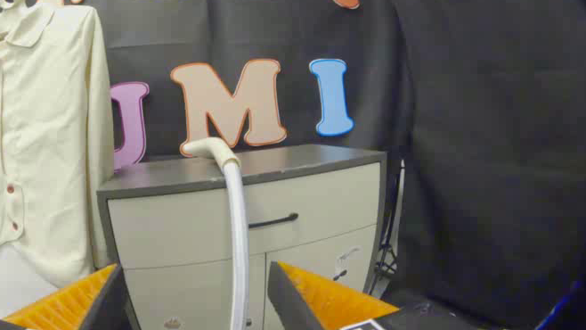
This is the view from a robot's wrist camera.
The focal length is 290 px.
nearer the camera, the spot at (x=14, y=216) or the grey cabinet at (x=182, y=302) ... spot at (x=14, y=216)
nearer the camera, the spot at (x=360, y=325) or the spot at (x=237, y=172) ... spot at (x=360, y=325)
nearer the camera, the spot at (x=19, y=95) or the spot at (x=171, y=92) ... spot at (x=19, y=95)
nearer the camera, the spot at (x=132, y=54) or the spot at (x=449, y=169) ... spot at (x=132, y=54)
